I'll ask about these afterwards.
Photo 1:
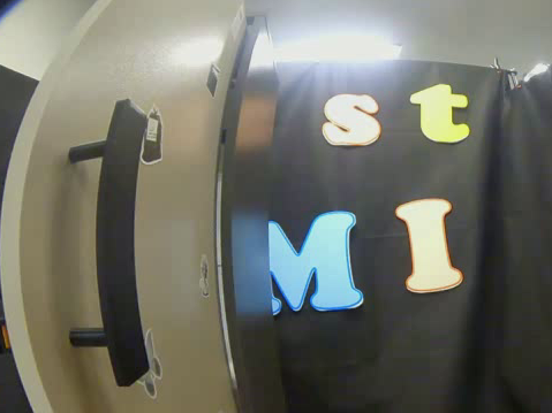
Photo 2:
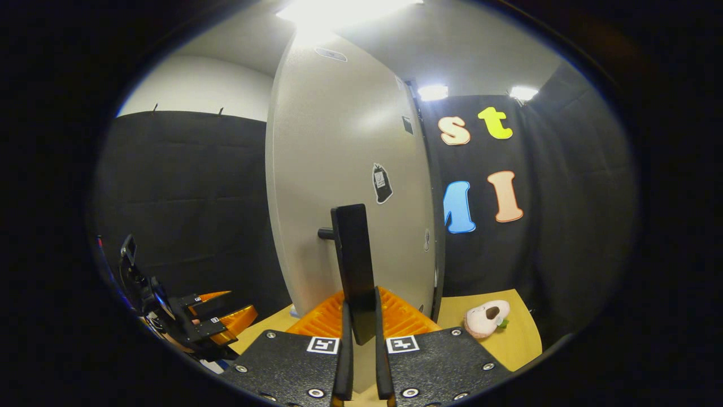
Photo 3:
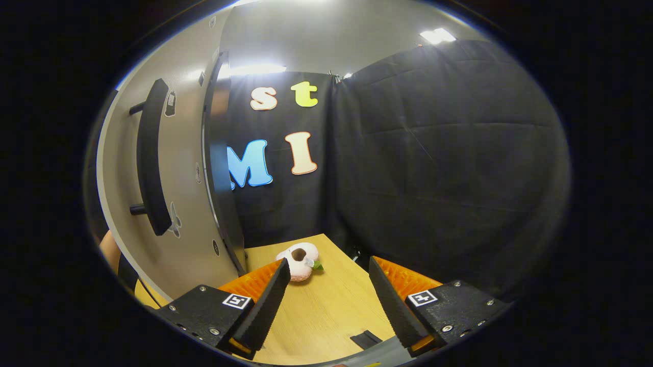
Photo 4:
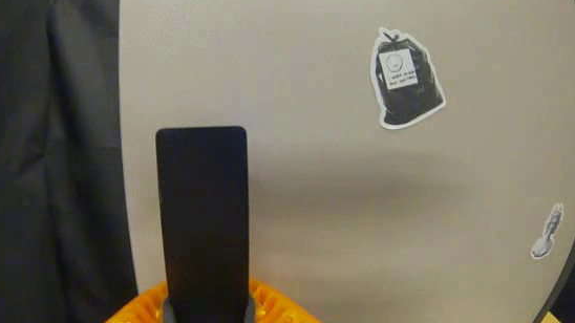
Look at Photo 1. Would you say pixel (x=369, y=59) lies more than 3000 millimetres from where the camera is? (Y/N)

N.

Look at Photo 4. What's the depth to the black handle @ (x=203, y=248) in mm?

113 millimetres.

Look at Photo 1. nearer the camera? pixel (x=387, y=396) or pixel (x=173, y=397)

Pixel (x=173, y=397).

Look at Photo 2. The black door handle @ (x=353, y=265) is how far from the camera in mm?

117 millimetres.

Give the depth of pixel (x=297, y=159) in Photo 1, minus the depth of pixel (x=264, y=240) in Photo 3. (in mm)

234 millimetres.

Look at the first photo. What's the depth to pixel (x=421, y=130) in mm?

1075 millimetres.

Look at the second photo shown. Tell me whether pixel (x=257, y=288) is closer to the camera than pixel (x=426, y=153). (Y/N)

N.

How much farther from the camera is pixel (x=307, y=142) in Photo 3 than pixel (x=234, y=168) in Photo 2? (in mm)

236 millimetres.

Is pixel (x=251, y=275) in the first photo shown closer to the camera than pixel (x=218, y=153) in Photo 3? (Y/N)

N.

